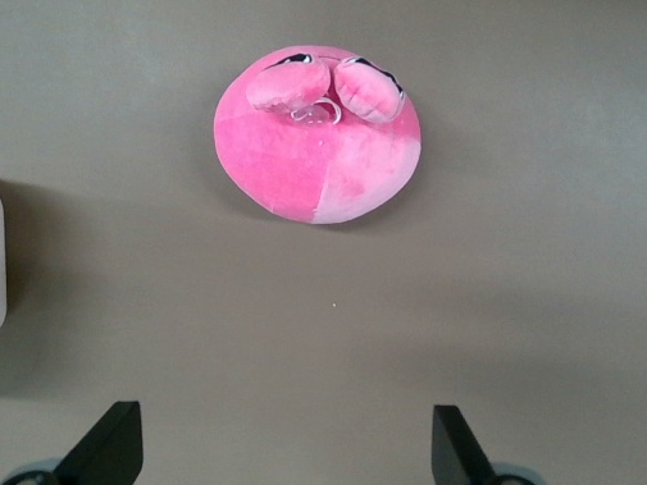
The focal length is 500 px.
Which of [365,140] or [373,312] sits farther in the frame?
[373,312]

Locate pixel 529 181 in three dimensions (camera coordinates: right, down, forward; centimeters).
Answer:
(21.8, -6.5, 52.1)

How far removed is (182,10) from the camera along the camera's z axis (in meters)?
0.50

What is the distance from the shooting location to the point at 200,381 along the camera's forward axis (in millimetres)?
571

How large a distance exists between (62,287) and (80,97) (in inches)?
8.30

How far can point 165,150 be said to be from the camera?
0.53m

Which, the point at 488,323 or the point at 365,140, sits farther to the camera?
the point at 488,323

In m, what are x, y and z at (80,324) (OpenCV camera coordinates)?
(-0.278, 0.094, 0.564)

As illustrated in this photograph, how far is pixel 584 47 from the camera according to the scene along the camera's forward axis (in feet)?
1.63

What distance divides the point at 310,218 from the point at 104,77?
0.28 meters

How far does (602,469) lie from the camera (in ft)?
1.88

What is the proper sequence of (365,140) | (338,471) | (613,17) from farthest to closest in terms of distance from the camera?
(338,471) → (613,17) → (365,140)

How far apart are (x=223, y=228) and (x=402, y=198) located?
0.644ft

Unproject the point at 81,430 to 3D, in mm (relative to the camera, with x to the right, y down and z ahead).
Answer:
(-287, 224, 587)

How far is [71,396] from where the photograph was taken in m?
0.58

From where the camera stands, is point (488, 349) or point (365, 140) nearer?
point (365, 140)

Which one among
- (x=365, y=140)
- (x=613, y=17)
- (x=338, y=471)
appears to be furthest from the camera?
(x=338, y=471)

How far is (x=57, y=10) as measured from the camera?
50.8 centimetres

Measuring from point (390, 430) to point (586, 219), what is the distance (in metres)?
0.32

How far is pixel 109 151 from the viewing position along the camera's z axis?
0.53m

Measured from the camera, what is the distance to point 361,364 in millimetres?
561

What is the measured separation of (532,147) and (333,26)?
24.2 cm

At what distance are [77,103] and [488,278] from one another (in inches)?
18.91
